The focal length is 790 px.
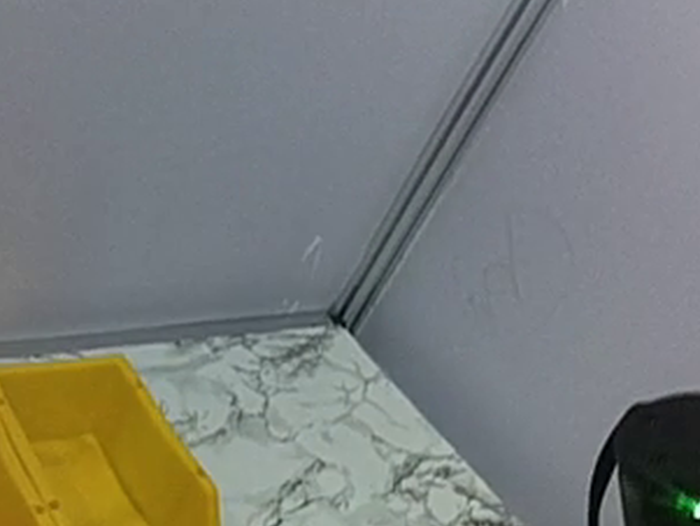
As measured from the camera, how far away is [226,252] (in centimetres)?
77.0

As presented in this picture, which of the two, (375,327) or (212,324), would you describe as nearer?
(212,324)

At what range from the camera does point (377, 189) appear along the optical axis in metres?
0.868

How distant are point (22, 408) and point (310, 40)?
0.382 m

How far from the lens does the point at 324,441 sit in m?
0.727

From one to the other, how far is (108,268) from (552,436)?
482 millimetres

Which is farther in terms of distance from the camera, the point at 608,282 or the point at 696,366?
the point at 608,282

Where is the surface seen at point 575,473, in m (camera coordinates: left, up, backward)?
(-0.238, -0.219, -0.783)

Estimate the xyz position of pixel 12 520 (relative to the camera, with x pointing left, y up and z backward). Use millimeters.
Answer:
(209, -154, -434)

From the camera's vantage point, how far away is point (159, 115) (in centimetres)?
61.3

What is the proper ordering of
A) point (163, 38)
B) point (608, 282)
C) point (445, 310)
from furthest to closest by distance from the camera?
point (445, 310), point (608, 282), point (163, 38)

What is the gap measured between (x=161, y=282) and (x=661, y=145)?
0.501 metres

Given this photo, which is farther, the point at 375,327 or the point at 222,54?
the point at 375,327

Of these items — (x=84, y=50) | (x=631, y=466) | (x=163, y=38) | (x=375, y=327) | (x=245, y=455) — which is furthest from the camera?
(x=375, y=327)

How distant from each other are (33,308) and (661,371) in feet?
1.936

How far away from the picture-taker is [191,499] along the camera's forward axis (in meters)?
0.506

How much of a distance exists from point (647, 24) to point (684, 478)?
1.961ft

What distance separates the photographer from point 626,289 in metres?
0.747

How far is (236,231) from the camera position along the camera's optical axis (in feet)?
2.494

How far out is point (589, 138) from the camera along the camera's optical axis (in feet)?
2.537

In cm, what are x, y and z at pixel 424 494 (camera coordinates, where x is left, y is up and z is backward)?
(-7.1, -22.0, -72.4)

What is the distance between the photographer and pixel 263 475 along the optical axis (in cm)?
65.0

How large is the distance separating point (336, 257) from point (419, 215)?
0.354 ft
